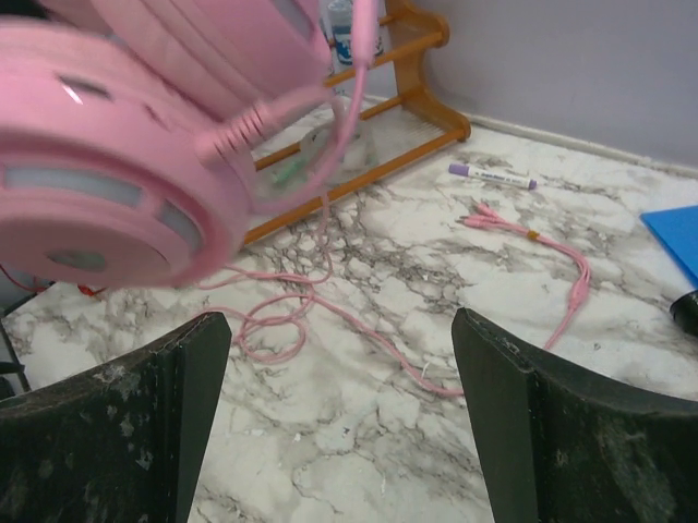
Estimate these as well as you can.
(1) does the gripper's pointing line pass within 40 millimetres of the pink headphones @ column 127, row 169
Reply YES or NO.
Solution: NO
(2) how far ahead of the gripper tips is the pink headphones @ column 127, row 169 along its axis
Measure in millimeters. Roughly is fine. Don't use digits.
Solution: twelve millimetres
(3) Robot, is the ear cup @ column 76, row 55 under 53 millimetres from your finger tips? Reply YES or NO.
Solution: NO
